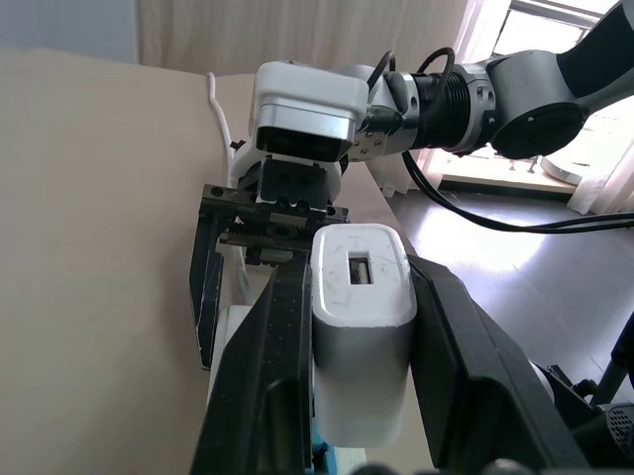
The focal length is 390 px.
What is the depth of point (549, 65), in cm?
28.5
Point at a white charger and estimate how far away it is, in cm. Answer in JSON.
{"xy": [363, 340], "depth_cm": 7.9}
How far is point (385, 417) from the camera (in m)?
0.094
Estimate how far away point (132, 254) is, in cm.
24.9
